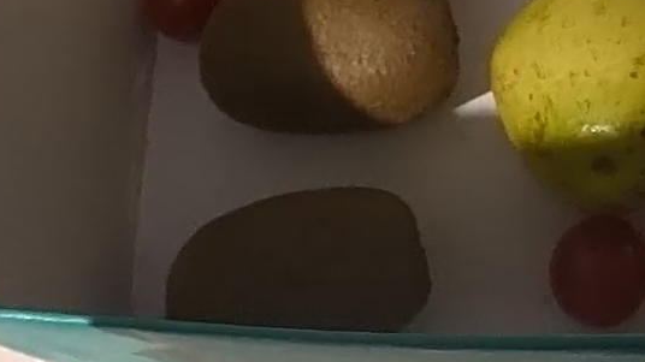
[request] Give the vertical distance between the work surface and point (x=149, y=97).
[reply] 0.0 centimeters
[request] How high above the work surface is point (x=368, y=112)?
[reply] 2.5 centimeters
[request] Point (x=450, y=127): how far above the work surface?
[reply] 0.0 centimeters
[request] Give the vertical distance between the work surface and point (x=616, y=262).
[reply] 1.9 centimeters
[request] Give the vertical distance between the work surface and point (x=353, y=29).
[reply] 3.8 centimeters
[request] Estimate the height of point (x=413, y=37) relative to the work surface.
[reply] 3.5 centimeters
